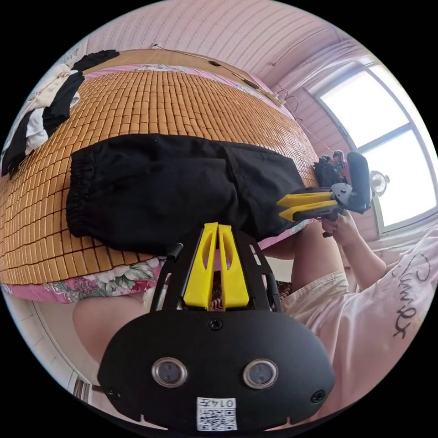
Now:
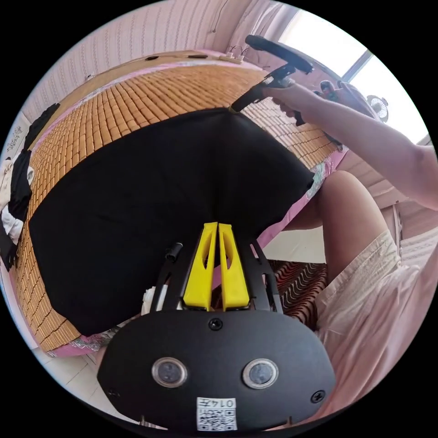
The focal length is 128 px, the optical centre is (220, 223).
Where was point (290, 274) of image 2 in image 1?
hidden
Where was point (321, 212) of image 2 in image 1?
[296, 248]
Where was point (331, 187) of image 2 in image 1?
[309, 231]
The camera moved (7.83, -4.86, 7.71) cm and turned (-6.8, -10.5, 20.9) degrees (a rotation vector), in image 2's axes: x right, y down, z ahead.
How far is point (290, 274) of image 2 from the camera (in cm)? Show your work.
In image 1: hidden, so can't triangulate
Estimated depth ≈ 30.3 cm
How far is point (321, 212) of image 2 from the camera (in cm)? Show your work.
In image 1: (296, 248)
Lens distortion: too large to triangulate
Estimated depth ≈ 31.2 cm
